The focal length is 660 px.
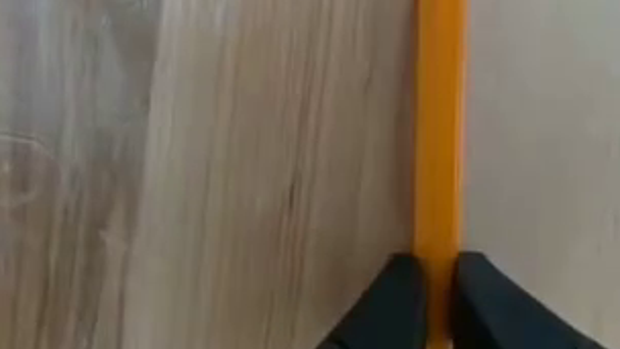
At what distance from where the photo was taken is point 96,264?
0.314 feet

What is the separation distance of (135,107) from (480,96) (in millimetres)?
49

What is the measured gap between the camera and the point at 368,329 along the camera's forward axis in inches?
3.02

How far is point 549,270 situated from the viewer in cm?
10.3

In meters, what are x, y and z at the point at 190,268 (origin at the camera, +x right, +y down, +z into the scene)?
(-0.017, 0.013, 0.097)

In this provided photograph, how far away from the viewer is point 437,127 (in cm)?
9.1

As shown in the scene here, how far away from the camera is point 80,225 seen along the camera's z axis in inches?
3.71

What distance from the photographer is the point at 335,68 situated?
0.092m

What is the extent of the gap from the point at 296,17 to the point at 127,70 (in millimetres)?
24

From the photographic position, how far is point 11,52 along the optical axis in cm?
8.9

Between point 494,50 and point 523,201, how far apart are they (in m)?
0.024

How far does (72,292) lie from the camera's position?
96mm

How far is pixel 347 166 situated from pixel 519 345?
0.118ft

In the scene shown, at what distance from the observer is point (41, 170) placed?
0.092m

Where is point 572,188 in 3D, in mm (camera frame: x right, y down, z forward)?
(41, 2, 100)

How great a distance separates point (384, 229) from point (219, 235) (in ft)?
0.078

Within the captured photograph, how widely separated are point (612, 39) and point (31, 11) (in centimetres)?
8.1

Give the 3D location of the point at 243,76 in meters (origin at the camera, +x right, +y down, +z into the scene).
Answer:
(-0.009, -0.013, 0.092)
